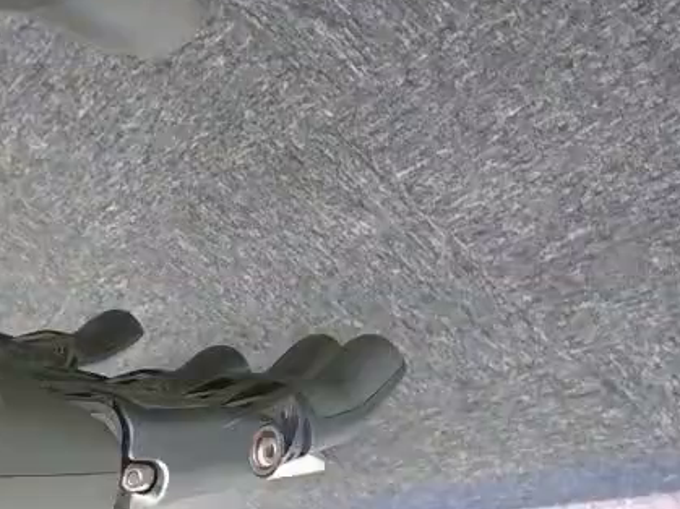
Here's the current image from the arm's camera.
How far back from the lens is the surface at <622, 47>? Report lengths in cm. No need to be exact. Tell me briefly.
68 cm, roughly.
Say the depth of the surface at <422, 65>. Report lengths in cm. No need to be exact. Tell me briefly.
Somewhere near 73 cm.
What distance is the surface at <526, 410> from the camera at? Report lengths in cm. No need to be exact. Tell me briefly.
I'd estimate 107 cm.
Of the surface at <112, 85> and the surface at <57, 198>, which one is farther from the camera? Tell me briefly.
The surface at <57, 198> sits farther back.
Straight-line distance, the surface at <526, 410> to the surface at <622, 47>? Report lengths in cm. No need to be exact. Tell me briefly.
approx 57 cm
